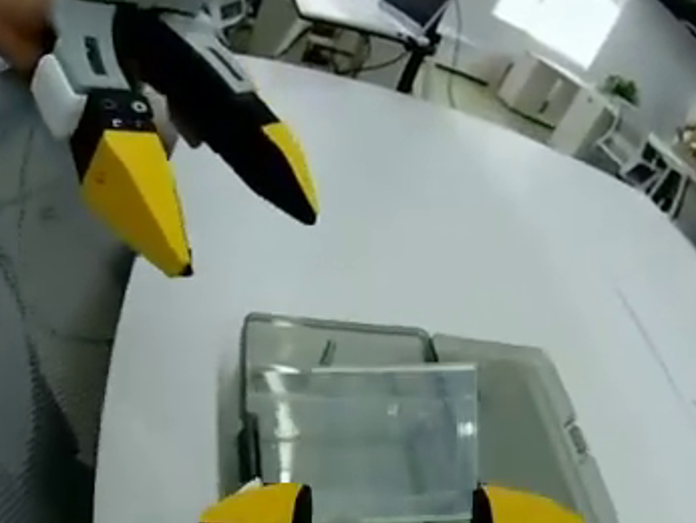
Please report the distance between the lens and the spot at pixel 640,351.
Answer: 41.6 cm.
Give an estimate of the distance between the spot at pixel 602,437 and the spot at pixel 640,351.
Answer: 18.3 cm.
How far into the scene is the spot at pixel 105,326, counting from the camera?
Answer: 26.7 cm.
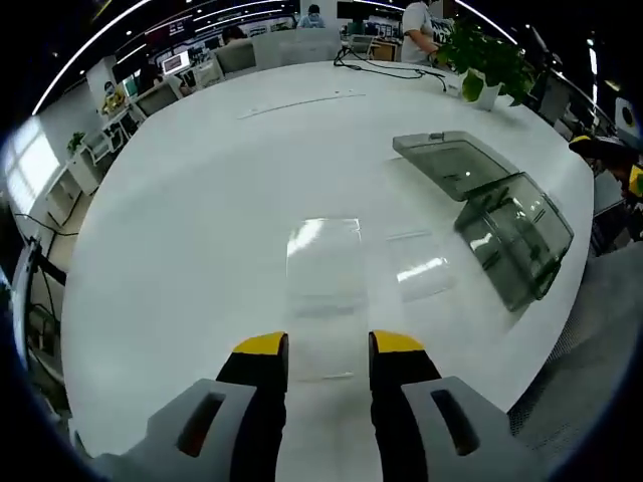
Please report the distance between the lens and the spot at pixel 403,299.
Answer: 15.5 cm.
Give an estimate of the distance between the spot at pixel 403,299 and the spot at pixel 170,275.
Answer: 22.0 cm.
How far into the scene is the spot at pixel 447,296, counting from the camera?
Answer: 15.3 cm.
